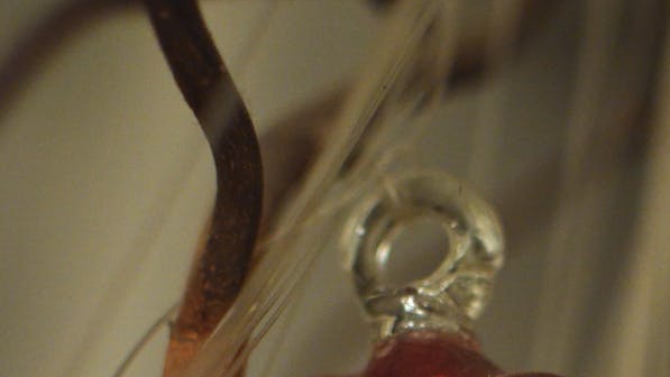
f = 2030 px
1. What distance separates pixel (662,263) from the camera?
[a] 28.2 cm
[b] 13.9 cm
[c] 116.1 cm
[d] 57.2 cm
a
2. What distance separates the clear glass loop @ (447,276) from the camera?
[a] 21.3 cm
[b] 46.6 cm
a
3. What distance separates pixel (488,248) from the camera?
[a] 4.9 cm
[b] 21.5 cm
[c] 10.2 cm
b
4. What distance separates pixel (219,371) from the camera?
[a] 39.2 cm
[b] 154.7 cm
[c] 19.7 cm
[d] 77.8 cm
c
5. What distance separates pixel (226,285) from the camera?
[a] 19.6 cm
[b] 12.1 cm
a
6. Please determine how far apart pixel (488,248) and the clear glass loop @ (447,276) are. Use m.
0.006 m
